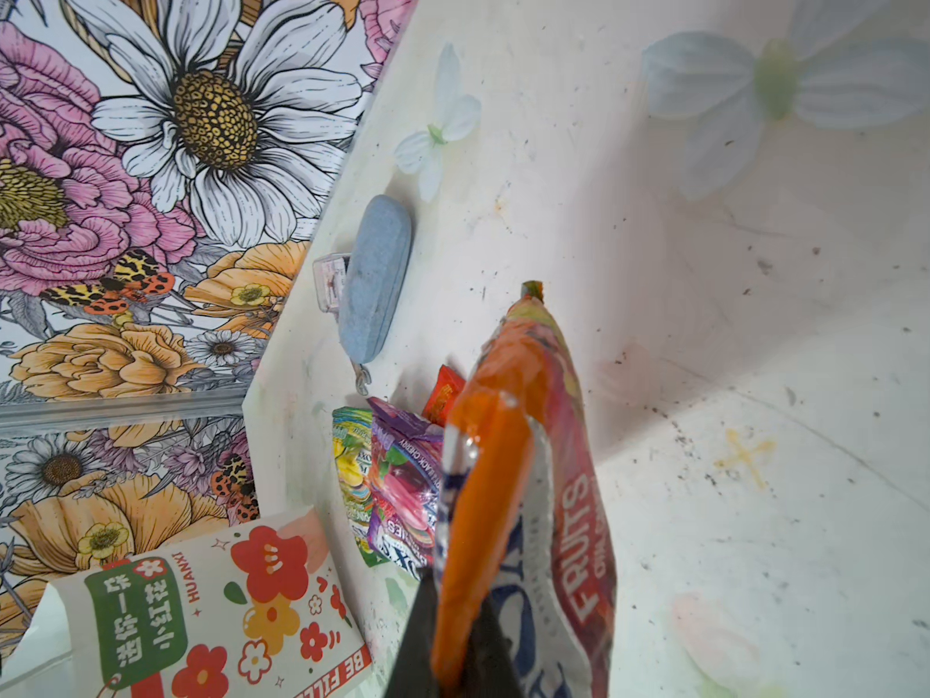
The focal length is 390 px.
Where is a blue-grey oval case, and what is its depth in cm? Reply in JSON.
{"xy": [383, 245], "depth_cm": 35.3}
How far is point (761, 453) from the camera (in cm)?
17.7
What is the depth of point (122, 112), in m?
0.380
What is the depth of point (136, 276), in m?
0.549
